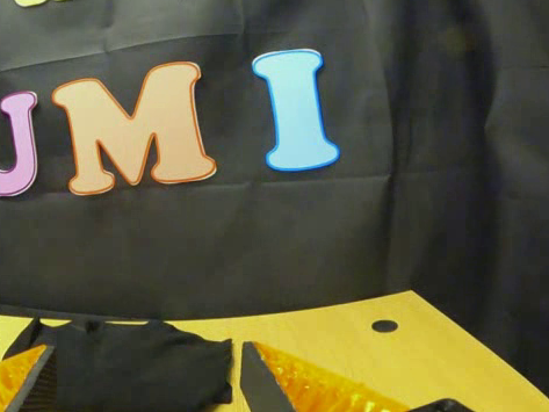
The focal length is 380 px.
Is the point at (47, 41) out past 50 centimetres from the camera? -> Yes
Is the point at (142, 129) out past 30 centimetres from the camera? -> Yes
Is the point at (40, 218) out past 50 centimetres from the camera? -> Yes
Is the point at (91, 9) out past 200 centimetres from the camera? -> No
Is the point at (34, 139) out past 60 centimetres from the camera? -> Yes
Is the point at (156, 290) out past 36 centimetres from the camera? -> Yes
